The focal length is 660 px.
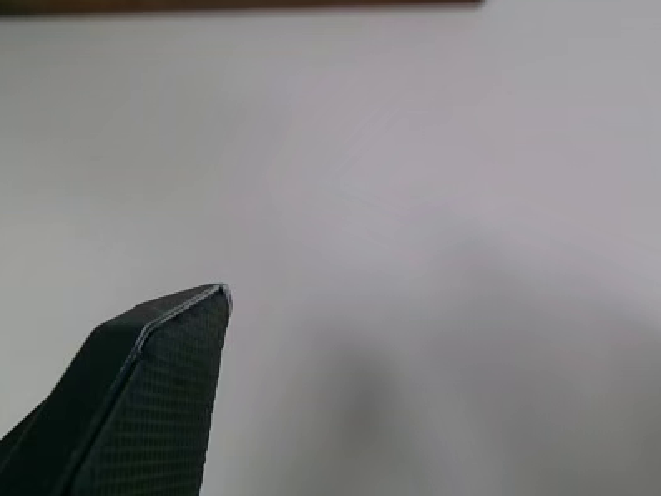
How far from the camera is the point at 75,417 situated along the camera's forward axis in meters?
0.07

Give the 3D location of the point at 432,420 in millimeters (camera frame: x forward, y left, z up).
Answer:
(139, -22, -37)

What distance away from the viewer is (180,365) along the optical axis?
0.08 m

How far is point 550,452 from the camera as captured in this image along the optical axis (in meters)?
0.13

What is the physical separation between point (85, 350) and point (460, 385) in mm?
91

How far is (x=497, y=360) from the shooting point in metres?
0.14

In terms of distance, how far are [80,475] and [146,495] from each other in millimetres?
13

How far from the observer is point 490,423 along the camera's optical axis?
0.14 meters

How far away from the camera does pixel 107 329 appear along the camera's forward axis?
0.08 meters

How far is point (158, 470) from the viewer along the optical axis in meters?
0.07

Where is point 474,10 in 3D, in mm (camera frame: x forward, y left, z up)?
(268, -60, 99)

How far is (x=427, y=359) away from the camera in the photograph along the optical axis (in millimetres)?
148

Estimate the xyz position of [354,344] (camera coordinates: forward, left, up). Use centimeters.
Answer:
(15.1, -0.6, -2.2)

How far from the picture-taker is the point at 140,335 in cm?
7.5
